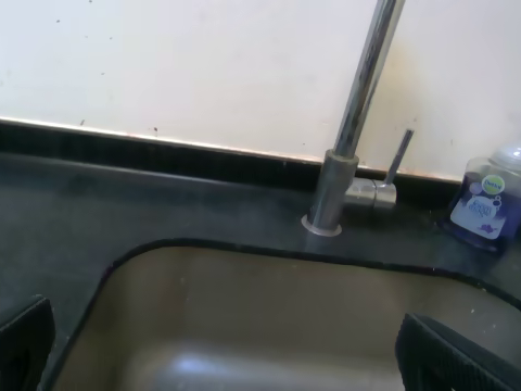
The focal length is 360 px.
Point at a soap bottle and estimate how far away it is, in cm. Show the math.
Position in the image: (500, 186)
Endpoints: (472, 243), (520, 147)
Span in the image = √((520 − 472)² + (243 − 147)²) = 107 px
Real span ≈ 10.9 cm
Depth = focal length × real span ÷ span in the image = 360 × 10.9 ÷ 107 = 36.7 cm
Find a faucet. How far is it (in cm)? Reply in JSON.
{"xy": [341, 189], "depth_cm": 35.3}
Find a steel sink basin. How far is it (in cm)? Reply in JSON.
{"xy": [213, 319], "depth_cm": 28.0}
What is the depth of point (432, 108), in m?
0.41
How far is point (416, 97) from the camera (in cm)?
40.9
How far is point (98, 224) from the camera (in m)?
0.35
